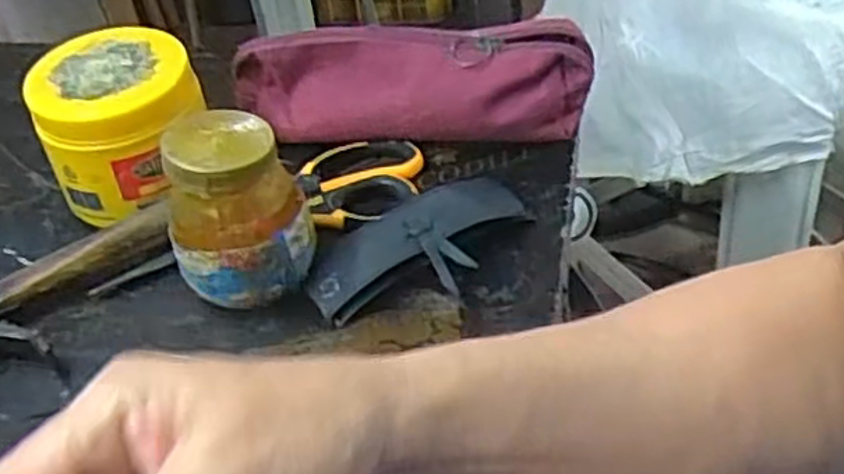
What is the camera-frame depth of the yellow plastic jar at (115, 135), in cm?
54.6
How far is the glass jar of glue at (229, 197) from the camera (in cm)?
46.7
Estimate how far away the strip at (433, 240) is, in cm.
49.2
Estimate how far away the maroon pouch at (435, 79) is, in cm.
57.9
